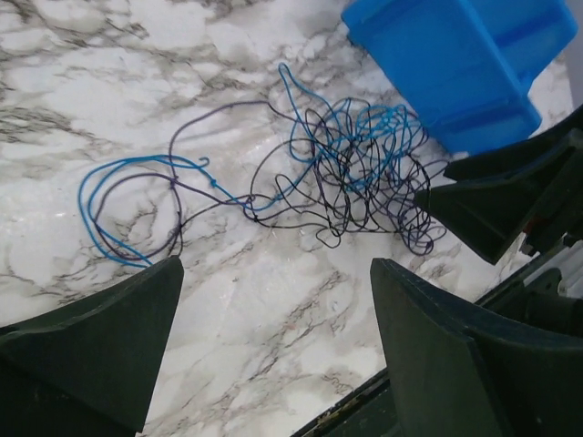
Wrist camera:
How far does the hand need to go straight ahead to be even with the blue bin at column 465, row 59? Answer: 9.2 inches
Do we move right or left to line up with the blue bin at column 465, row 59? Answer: right
